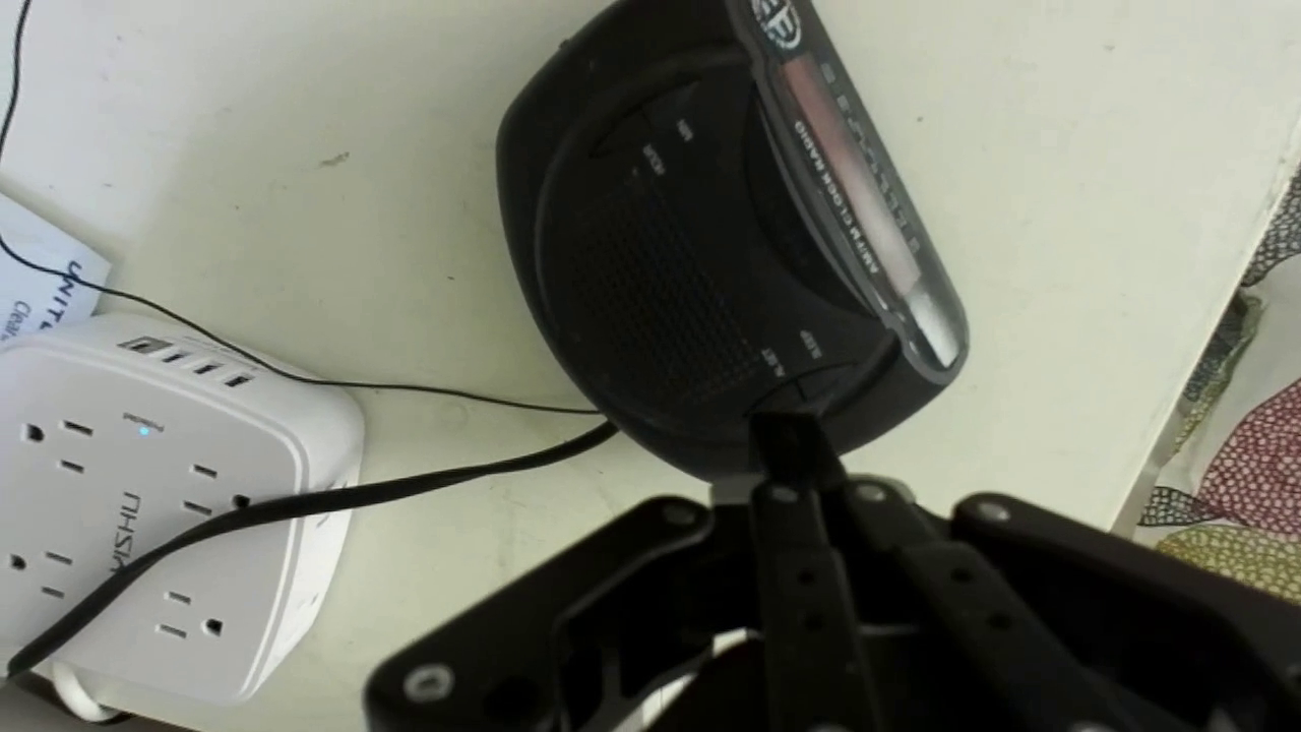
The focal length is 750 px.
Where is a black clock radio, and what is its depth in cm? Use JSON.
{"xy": [738, 291], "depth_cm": 18.6}
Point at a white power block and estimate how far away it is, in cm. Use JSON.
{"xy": [160, 433], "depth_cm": 21.4}
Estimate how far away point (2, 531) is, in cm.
22.6
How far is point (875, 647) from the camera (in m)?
0.09
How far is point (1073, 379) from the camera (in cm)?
24.2
